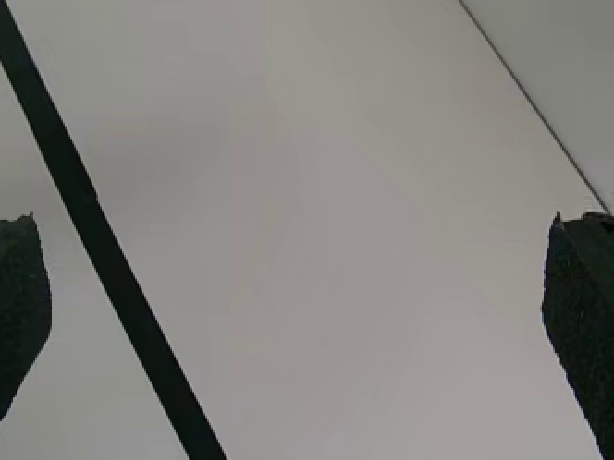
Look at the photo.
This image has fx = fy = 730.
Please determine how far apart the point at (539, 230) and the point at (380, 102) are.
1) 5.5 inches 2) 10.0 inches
1)
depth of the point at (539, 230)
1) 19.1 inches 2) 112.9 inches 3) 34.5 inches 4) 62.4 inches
1)
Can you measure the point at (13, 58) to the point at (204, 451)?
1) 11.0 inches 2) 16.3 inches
1)
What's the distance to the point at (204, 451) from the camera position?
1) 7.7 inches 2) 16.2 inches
2)
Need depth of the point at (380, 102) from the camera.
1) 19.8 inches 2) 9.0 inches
1)
